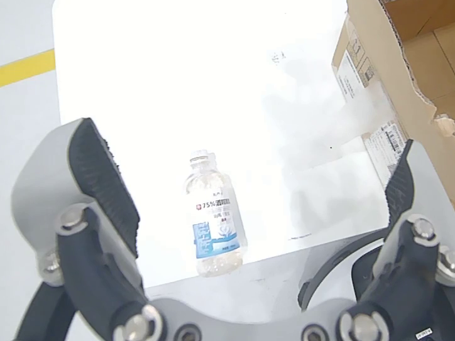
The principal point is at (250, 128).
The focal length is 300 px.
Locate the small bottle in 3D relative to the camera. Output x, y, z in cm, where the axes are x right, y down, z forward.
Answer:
[-5.2, 13.1, 42.3]
